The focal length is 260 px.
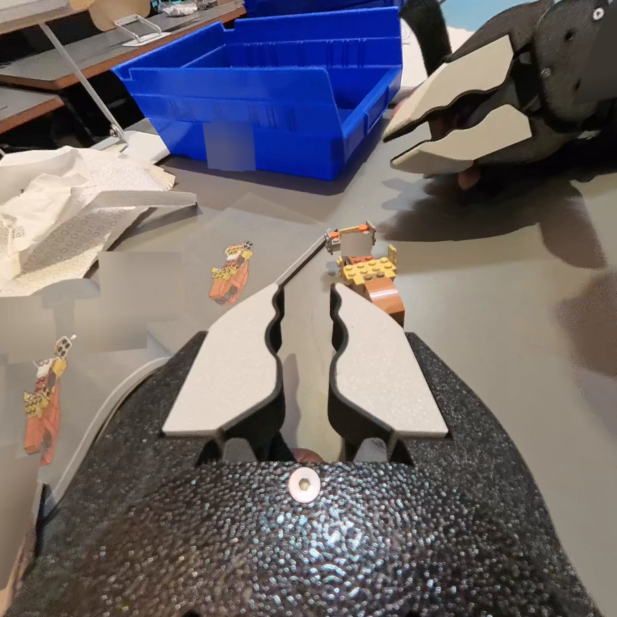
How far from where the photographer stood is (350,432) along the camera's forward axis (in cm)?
7.1

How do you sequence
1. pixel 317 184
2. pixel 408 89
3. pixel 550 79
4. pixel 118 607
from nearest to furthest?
pixel 118 607, pixel 550 79, pixel 317 184, pixel 408 89

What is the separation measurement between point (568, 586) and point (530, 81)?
10.38 inches

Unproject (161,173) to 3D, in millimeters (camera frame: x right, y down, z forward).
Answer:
(-189, -173, 333)

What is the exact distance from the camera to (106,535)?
0.043 m

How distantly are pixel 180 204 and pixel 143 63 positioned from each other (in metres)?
0.202

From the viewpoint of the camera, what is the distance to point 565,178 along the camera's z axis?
0.253 m

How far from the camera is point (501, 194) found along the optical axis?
0.253 meters

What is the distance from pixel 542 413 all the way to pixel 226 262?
9.87 inches

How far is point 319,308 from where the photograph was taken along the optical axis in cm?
20.5

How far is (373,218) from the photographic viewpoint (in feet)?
0.843

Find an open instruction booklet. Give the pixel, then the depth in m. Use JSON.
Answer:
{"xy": [230, 273], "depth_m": 0.232}

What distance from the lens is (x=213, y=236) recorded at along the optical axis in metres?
0.264

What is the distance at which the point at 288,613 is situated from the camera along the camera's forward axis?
1.41 inches

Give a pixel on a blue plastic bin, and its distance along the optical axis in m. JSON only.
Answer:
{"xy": [267, 100], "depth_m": 0.252}

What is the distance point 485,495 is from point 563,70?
0.849 feet

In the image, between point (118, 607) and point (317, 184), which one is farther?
point (317, 184)

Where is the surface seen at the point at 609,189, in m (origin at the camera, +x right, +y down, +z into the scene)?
(0.278, -0.110, 0.239)

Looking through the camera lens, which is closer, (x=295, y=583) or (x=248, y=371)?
(x=295, y=583)
